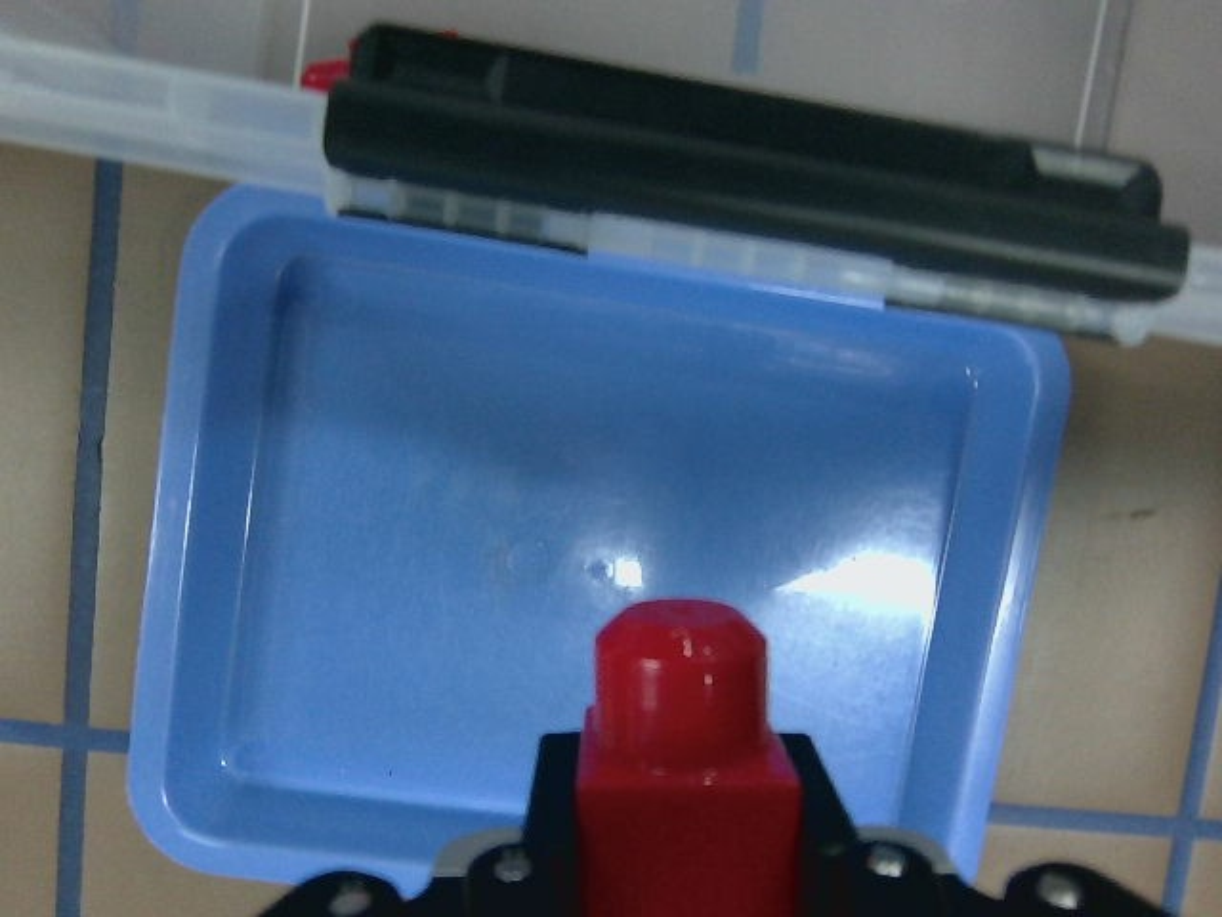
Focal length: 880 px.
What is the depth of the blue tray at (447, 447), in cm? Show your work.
Actual size ~ 33.5 cm
Edges: (155, 515), (1013, 672)
Apparent size = sqrt((1013 - 155)**2 + (672 - 515)**2) = 872 px
Depth = focal length * actual size / apparent size = 880 * 33.5 / 872 = 33.8 cm
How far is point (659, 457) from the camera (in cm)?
35.9
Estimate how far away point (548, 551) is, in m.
0.360
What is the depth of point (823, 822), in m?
0.126
